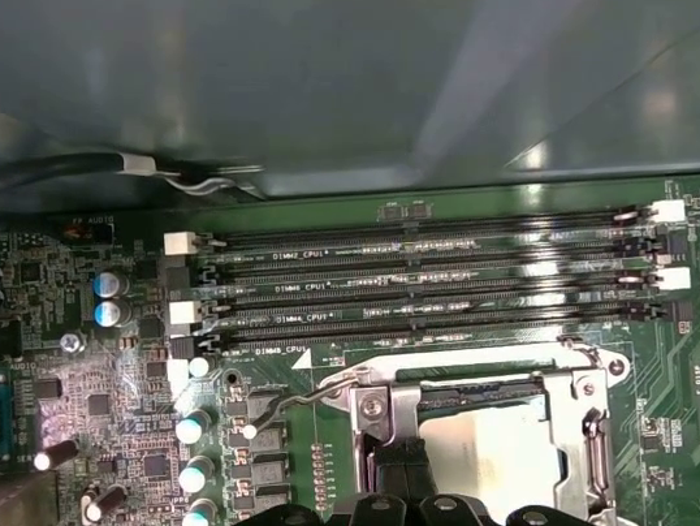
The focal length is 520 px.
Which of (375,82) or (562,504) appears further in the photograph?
(562,504)

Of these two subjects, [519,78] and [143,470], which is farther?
[143,470]

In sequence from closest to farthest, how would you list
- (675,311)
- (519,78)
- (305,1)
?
(305,1) → (519,78) → (675,311)

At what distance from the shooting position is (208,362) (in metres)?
0.16

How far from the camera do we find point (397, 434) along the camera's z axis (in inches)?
6.32

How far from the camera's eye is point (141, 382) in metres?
0.17

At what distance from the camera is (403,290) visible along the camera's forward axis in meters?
0.17

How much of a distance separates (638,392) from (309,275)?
116 mm

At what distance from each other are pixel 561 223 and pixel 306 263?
84mm

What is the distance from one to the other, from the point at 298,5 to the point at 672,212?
0.14 meters

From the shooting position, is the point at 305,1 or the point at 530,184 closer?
the point at 305,1

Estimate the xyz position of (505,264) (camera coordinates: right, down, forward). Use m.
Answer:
(0.051, 0.001, 0.166)

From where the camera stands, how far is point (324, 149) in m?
0.13

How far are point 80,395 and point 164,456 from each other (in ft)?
0.11

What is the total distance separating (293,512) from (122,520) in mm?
91

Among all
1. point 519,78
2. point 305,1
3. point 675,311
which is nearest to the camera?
point 305,1

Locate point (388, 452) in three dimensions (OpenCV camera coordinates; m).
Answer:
(0.012, 0.058, 0.157)

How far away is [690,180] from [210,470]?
185 millimetres

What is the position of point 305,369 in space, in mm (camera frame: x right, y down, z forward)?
(-14, 34, 167)

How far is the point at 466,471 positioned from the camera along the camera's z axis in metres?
0.16

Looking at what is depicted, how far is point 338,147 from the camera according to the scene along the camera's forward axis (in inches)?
5.02

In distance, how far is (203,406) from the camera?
0.549ft

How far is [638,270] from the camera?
0.16 metres
